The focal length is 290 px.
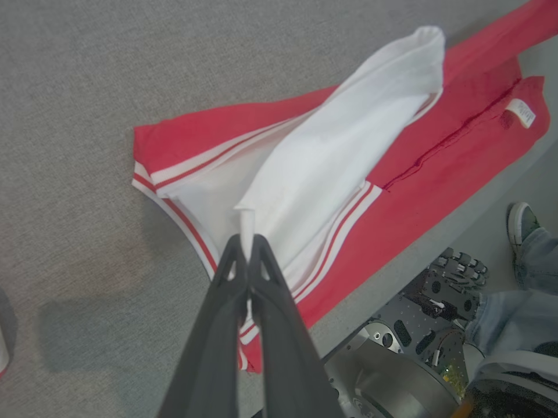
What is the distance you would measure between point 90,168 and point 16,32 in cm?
9.1

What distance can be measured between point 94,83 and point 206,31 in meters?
0.083

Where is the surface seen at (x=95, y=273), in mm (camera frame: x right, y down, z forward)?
(-113, 40, 164)

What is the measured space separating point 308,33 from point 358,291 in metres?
0.211

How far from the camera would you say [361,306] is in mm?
249

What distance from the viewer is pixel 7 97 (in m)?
0.150

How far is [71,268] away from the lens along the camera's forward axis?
159 millimetres

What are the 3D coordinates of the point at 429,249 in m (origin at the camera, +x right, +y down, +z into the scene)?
(0.143, 0.039, 0.283)

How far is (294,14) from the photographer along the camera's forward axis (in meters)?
0.222

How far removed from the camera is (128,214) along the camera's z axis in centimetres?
17.2

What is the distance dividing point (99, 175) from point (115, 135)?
0.087 ft

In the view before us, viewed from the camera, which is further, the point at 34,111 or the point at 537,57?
the point at 537,57

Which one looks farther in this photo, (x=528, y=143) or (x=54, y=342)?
(x=528, y=143)

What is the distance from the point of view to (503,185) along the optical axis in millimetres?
334

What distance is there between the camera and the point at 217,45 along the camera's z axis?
19.7 centimetres

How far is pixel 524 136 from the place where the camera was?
32.7cm

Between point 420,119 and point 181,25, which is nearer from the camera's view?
point 181,25

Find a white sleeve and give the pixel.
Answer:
(342, 144)
